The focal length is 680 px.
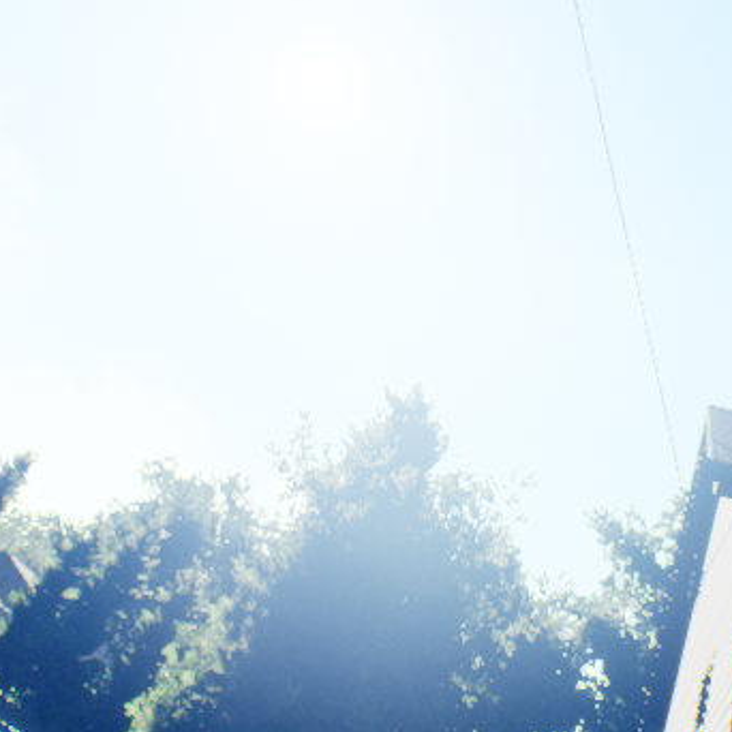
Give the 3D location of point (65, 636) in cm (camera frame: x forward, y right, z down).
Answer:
(4979, -1972, 1744)

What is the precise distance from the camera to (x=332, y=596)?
118 feet

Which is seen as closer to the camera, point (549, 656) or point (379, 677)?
point (379, 677)

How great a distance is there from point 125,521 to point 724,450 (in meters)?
68.0

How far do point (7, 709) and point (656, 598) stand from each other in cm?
4293

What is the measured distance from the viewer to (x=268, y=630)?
37.6 metres

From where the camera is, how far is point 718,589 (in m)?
8.98

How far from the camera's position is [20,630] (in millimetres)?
52235

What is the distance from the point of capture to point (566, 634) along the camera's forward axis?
171ft

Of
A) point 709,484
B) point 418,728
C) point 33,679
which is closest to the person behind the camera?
point 709,484

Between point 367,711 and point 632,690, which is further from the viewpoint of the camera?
point 632,690

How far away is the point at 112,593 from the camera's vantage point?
51.9m

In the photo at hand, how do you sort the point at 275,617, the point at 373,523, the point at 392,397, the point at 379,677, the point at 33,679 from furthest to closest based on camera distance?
the point at 33,679
the point at 392,397
the point at 379,677
the point at 275,617
the point at 373,523

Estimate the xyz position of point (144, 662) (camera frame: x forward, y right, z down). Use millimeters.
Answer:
(48419, -14070, 18659)

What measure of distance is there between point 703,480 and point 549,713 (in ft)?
146

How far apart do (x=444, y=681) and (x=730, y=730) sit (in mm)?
57039

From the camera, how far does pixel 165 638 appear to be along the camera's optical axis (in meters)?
49.2

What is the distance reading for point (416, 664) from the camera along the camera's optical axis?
5325 centimetres

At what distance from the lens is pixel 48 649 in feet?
166

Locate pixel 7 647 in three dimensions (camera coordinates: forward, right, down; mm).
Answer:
(50257, -23618, 18181)

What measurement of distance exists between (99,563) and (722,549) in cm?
7814

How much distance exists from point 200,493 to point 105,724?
34.3 meters

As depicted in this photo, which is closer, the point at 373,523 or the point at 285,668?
the point at 373,523
